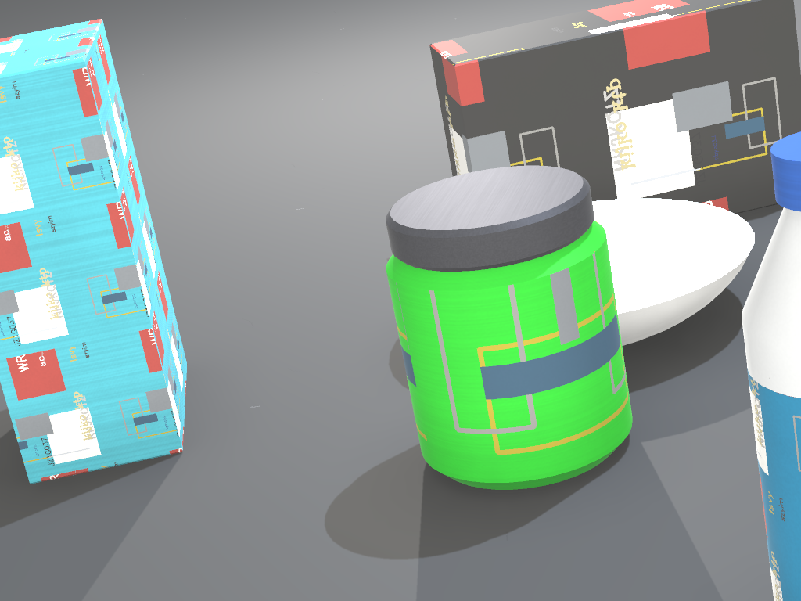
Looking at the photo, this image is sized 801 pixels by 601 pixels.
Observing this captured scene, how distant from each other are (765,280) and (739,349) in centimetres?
24.5

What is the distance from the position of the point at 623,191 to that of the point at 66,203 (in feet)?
0.969

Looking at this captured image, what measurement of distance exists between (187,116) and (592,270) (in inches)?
29.86

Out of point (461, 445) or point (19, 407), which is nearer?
point (461, 445)

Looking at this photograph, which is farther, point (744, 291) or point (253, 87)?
point (253, 87)

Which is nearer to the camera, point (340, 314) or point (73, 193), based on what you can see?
point (73, 193)

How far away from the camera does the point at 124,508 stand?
60.9 cm

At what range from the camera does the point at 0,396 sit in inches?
29.38

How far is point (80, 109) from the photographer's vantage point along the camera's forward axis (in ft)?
1.962

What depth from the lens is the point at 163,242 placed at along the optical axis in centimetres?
93.7

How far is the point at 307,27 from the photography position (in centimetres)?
153.5

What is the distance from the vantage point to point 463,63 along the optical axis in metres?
0.752

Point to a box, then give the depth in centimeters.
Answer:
(80, 266), 61.8 centimeters

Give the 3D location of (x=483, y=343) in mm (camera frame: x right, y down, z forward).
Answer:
(28, 14, 540)

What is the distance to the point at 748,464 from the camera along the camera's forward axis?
1.809 ft

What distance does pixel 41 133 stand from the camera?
599 millimetres

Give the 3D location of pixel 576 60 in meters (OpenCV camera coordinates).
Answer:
(0.084, -0.114, 0.760)

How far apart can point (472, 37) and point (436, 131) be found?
263 millimetres
